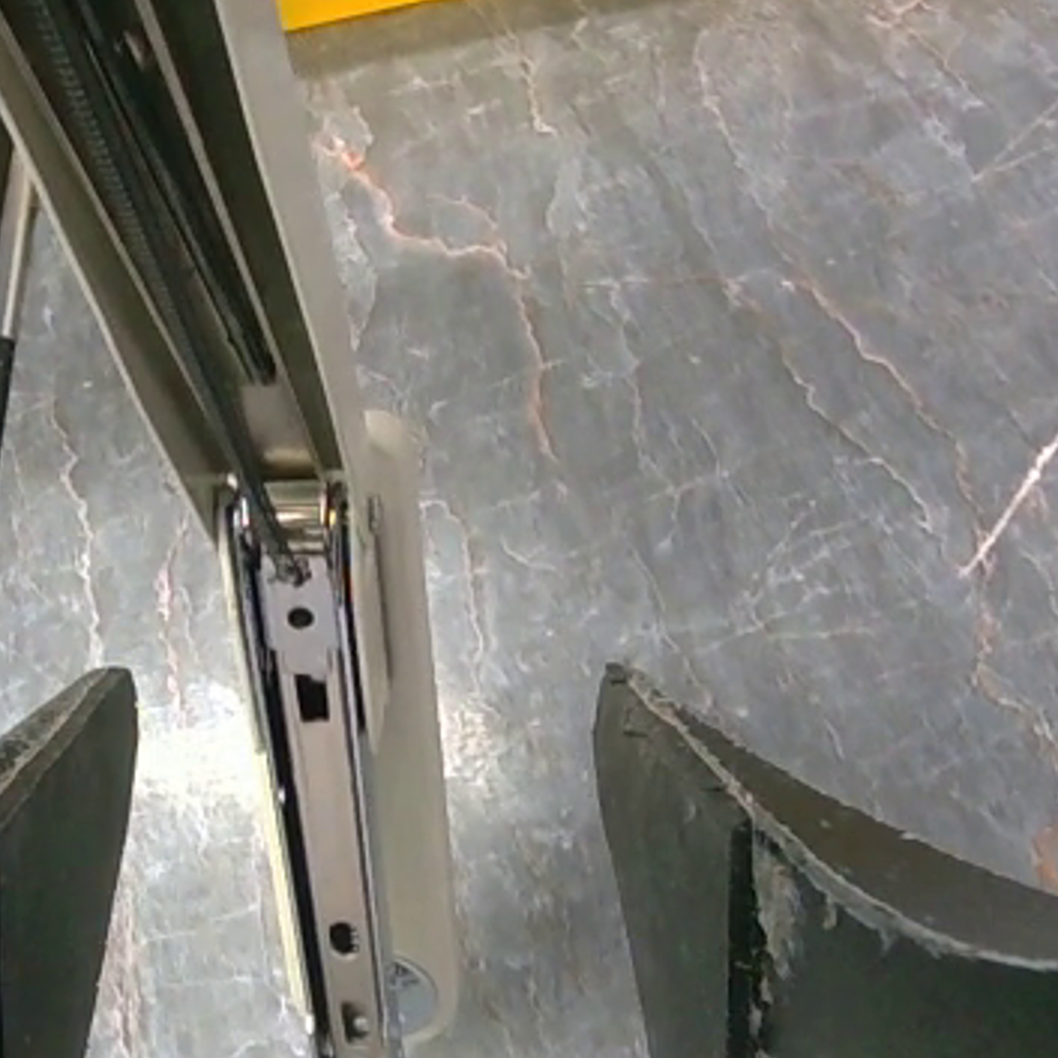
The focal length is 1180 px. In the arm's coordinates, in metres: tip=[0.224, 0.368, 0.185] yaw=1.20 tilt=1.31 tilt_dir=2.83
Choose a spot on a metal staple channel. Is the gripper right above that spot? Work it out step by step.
Metal staple channel: at (328, 792)
Going straight down, the gripper lands at: (445, 818)
Error right in the picture ≈ -0.015 m
Error up in the picture ≈ 0.000 m
Picture right, in the arm's axes = (cos(yaw), sin(yaw)) = (cos(1.20), sin(1.20)) = (0.362, 0.932)
Picture up, in the arm's axes = (-sin(yaw), cos(yaw)) = (-0.932, 0.362)
Move = error right × picture right + error up × picture up = -0.015 × (0.362, 0.932) + 0.000 × (-0.932, 0.362) = (-0.005, -0.014) m
Goal = tip + move = (0.224, 0.368) + (-0.005, -0.014) = (0.219, 0.354) m
Distance to move = √((-0.005)² + (-0.014)²) = 0.015 m
Lined up (within 0.02 m)? 0.015 < 0.02, so yes
